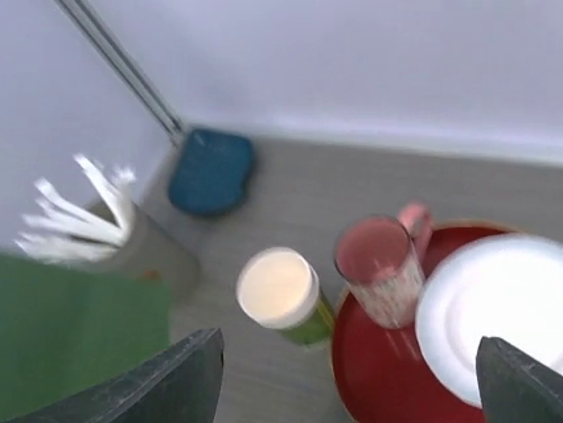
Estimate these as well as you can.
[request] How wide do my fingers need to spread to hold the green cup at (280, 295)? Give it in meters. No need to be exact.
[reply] I'd say 0.08 meters.
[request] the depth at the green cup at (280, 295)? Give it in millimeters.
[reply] Approximately 565 millimeters.
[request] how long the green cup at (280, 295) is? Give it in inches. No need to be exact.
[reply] Estimated 5 inches.
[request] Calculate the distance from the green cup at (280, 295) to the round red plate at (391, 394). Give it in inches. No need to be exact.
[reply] Roughly 7 inches in a straight line.
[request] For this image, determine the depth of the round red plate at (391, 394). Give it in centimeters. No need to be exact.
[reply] 60 centimeters, roughly.
